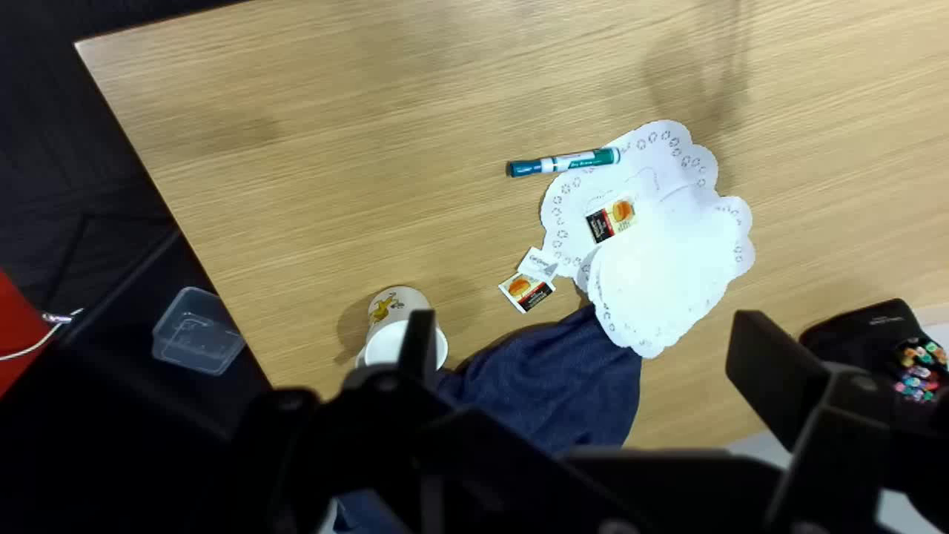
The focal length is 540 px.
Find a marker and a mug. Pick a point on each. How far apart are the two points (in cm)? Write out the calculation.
Marker: at (564, 162), depth ≈ 61.6 cm
Mug: at (394, 307), depth ≈ 61.3 cm
Difference across the image ≈ 25.3 cm
Depth difference = 61.6 − 61.3 = 0.3 cm
Total distance = √(difference across the image² + depth difference²) = √(25.3² + 0.3²) = 25.3 cm
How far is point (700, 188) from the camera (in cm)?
69.4
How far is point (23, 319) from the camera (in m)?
1.242
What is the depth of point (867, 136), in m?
0.719
